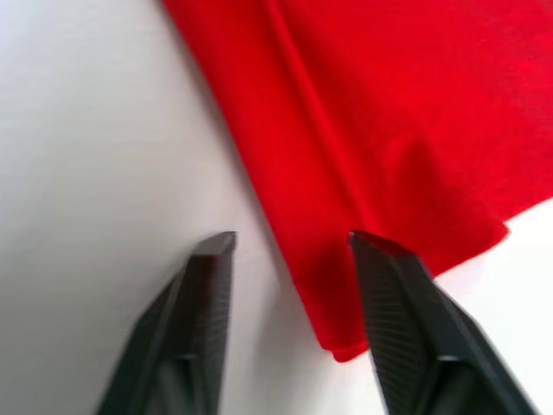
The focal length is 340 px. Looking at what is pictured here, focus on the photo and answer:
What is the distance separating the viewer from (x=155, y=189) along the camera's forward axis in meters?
0.096

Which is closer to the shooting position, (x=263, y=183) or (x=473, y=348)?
(x=473, y=348)

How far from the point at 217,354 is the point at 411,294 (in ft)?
0.137

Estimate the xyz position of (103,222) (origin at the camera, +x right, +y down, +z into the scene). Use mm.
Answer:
(-46, 5, 90)

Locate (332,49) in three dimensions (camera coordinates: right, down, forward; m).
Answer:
(0.019, -0.052, 0.112)

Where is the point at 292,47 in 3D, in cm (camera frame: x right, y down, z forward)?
(0.5, -5.2, 11.0)

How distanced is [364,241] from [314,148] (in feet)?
0.115

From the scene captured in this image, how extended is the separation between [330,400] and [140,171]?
0.277ft

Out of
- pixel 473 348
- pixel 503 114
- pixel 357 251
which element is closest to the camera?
pixel 473 348

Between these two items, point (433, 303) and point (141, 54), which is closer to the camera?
point (433, 303)

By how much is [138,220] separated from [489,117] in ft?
0.408

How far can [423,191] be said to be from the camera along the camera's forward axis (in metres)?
0.106

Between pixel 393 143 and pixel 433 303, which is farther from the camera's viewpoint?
pixel 393 143

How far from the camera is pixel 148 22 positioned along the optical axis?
10.7cm

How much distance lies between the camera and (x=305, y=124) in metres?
0.107

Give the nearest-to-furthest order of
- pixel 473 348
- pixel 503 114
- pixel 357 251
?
pixel 473 348 → pixel 357 251 → pixel 503 114

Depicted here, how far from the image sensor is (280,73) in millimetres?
109

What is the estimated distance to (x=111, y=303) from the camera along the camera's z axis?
8.5 centimetres

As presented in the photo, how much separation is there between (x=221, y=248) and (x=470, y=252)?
0.251ft

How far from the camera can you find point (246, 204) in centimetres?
10.3

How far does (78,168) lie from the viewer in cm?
9.1

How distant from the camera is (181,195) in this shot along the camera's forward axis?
9.8cm

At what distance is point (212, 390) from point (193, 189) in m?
0.054
